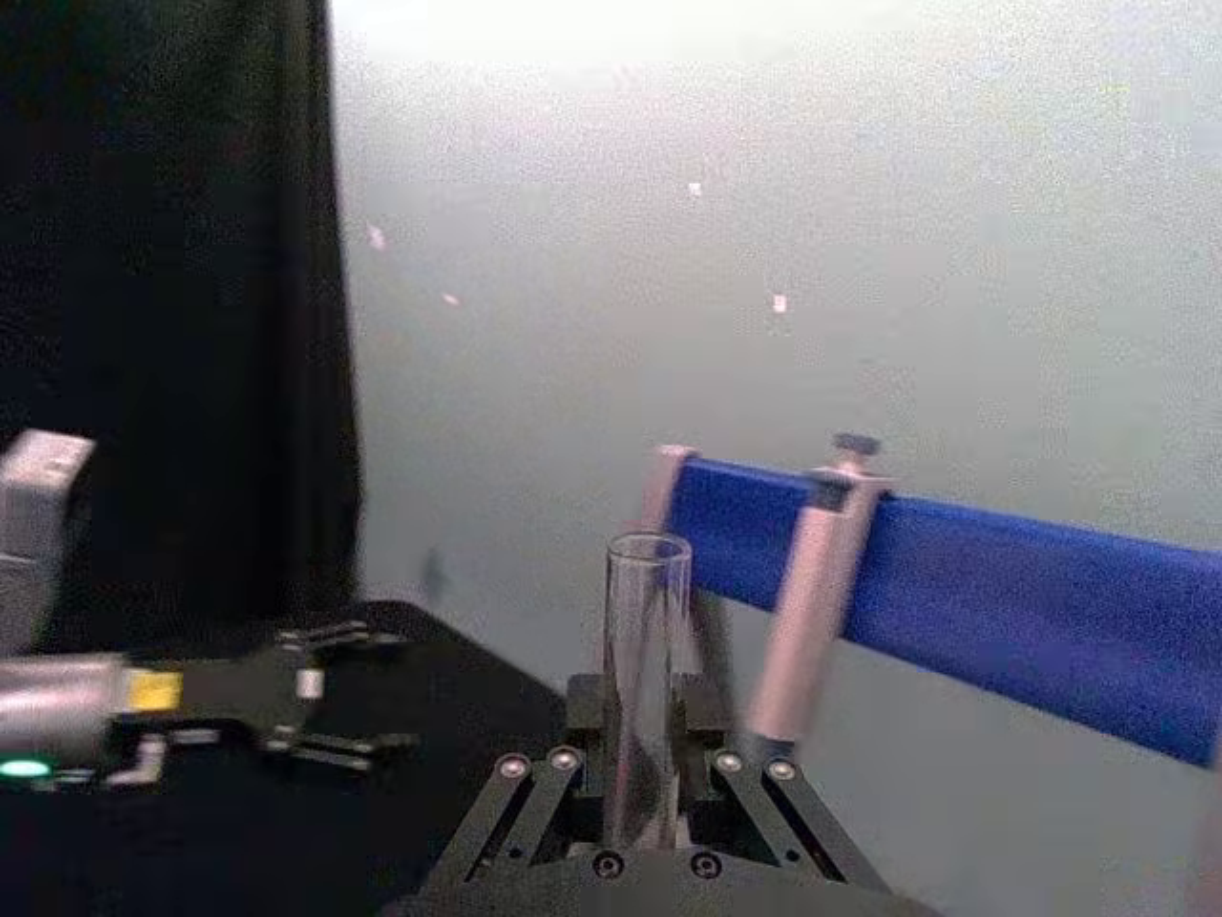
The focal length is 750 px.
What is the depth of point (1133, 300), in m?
0.343
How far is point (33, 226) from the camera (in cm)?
78.4
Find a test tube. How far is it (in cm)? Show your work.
Pixel: (646, 791)
Edges: (604, 688), (671, 692)
Span in the image = √((671 − 604)² + (692 − 688)²) = 67 px
True span ≈ 1.3 cm
Distance = focal length × true span / span in the image = 750 × 1.3 / 67 = 14.6 cm
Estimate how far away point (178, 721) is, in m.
0.381
